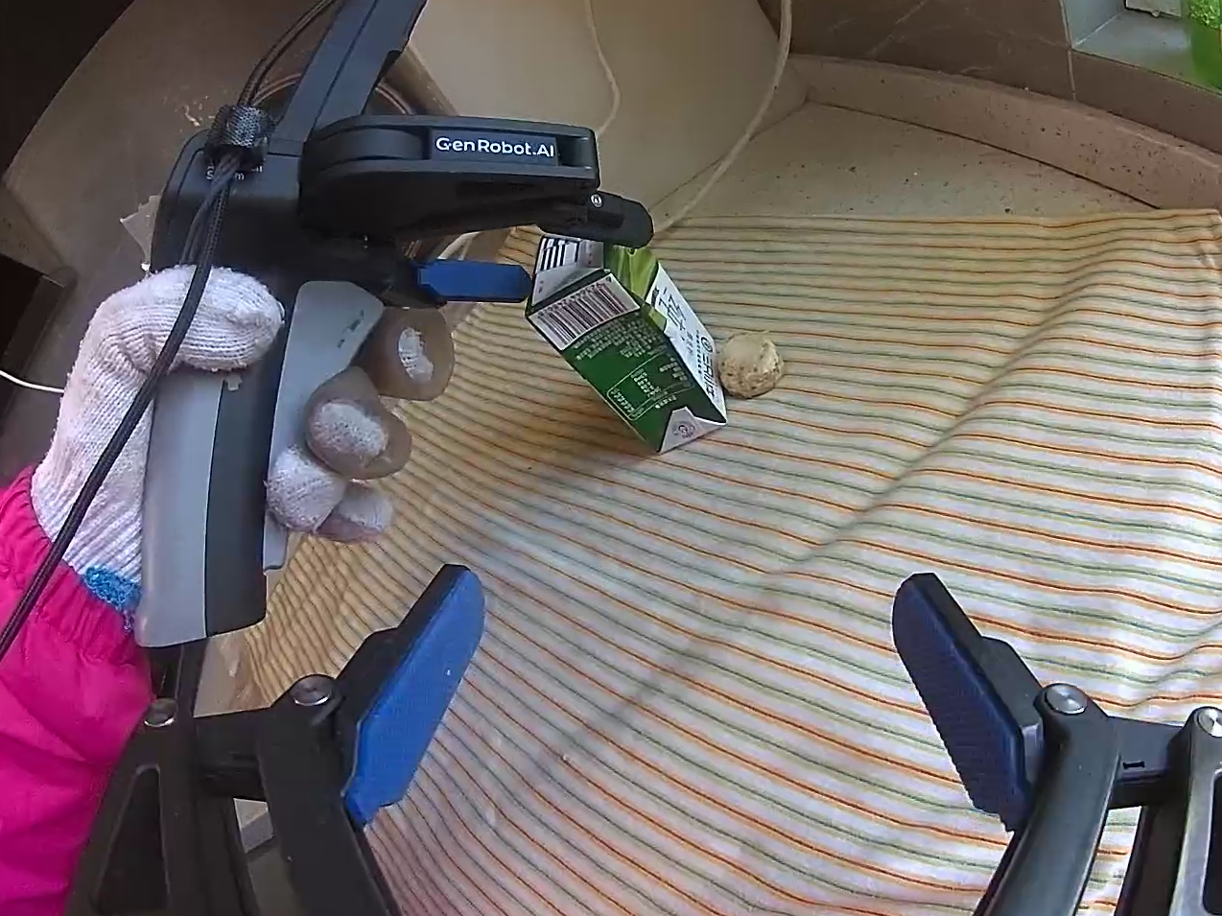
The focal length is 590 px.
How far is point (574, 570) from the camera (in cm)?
26.5
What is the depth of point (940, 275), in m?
0.283
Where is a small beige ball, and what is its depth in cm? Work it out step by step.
Position in the image: (750, 360)
Edges: (718, 365), (783, 365)
Size in pixels = 783 - 718 = 65 px
True size ≈ 3.1 cm
Depth = focal length * true size / size in pixels = 590 * 3.1 / 65 = 28.1 cm
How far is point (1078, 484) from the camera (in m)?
0.178
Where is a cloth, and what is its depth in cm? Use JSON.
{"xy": [686, 771], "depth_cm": 17.6}
